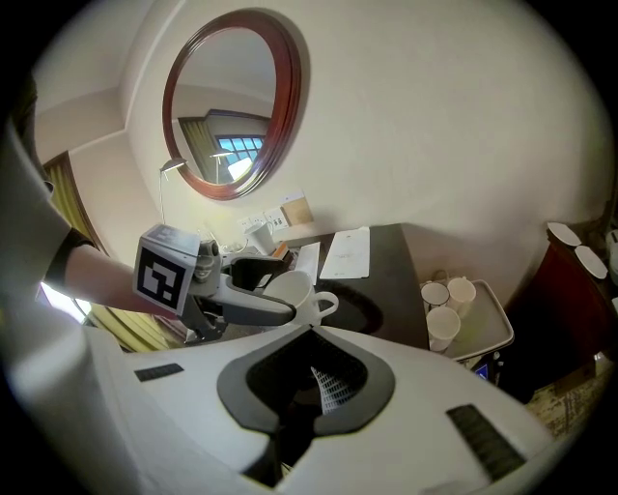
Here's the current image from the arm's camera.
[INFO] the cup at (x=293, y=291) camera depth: 24.0 centimetres.
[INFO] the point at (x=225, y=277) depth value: 15.8 centimetres.
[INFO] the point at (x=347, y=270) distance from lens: 33.2 centimetres.
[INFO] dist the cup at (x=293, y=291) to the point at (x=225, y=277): 11.5 centimetres.
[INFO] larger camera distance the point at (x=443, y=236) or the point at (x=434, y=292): The point at (x=443, y=236).
